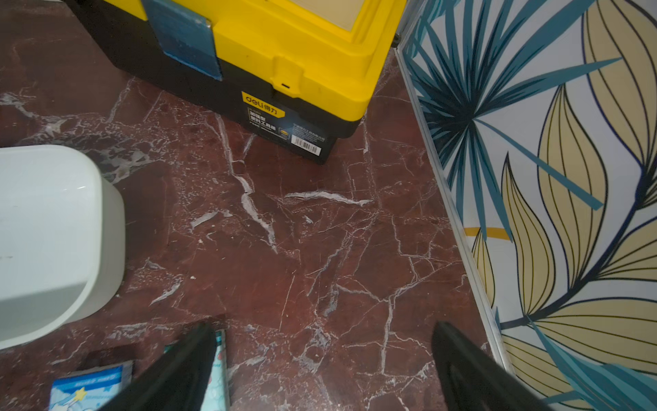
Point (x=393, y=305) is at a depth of 31cm.
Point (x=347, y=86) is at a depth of 20cm.
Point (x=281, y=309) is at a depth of 28cm.
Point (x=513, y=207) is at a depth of 34cm.
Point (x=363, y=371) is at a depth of 28cm.
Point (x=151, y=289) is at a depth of 26cm.
